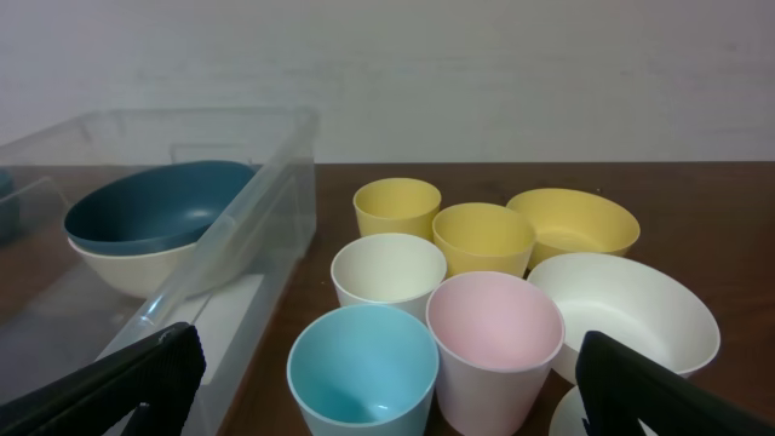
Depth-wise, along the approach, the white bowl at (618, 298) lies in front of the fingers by 195 millimetres.
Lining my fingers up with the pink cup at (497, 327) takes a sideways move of 74 millimetres to the right.
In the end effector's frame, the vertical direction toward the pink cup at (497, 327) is down.
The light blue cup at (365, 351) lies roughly 157 millimetres from the fingertips.
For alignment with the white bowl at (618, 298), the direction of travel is right.
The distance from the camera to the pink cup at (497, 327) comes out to 261 millimetres.
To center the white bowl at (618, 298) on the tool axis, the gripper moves 192 millimetres to the right and 124 millimetres down.
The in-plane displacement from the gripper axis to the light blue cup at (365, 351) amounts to 12 millimetres to the left and 107 millimetres down.
